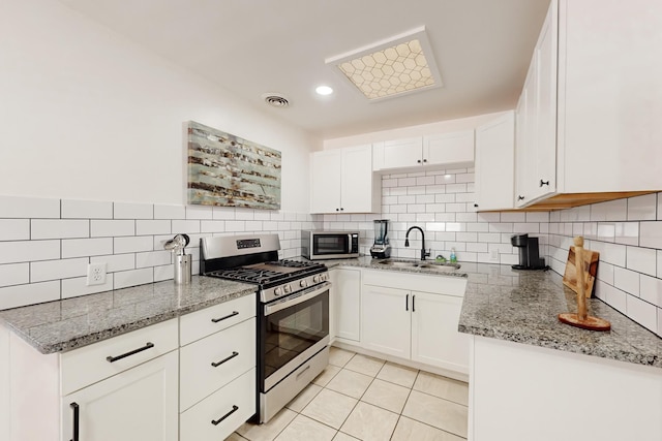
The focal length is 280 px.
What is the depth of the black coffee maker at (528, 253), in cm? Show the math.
Edge pixels: (526, 233), (526, 269)
Physical size: about 30.0 cm
Size in the image = 269 - 233 = 36 px
Depth = focal length * physical size / size in the image = 280 * 30.0 / 36 = 233.3 cm
